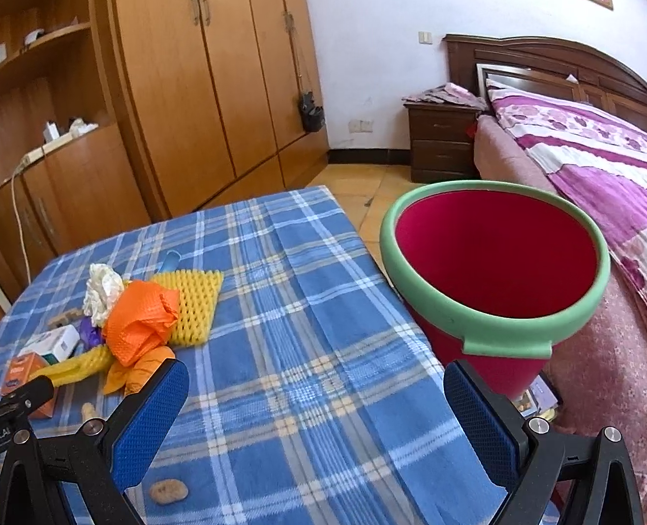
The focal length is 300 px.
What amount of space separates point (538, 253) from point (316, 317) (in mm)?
306

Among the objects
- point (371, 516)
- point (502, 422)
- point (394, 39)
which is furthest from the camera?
point (394, 39)

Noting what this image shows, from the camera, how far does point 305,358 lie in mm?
213

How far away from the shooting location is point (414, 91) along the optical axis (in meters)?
1.779

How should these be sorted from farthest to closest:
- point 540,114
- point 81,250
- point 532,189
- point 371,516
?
point 540,114, point 81,250, point 532,189, point 371,516

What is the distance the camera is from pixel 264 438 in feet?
0.535

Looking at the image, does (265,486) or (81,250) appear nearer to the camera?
(265,486)

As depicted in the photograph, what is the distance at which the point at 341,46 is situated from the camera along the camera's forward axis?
5.656 ft

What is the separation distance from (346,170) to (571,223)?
6.476ft

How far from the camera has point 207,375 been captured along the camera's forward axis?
0.680 feet

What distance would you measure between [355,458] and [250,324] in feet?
0.467

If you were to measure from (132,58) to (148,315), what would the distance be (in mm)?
890

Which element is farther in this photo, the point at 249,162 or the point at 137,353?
the point at 249,162

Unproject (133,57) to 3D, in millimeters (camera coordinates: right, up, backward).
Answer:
(-560, 618, -617)

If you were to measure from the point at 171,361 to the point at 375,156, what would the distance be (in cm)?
225.9

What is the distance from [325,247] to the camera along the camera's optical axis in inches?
12.90

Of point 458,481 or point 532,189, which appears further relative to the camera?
point 532,189

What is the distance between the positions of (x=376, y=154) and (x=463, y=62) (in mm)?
959

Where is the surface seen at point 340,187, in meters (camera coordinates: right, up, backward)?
(0.110, 0.479, -1.904)

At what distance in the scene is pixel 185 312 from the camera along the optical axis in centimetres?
23.7

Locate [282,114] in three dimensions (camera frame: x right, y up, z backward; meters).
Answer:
(-0.219, 0.806, -1.510)

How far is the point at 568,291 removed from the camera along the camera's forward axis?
27.0 centimetres

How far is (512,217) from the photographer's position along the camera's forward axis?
0.345m
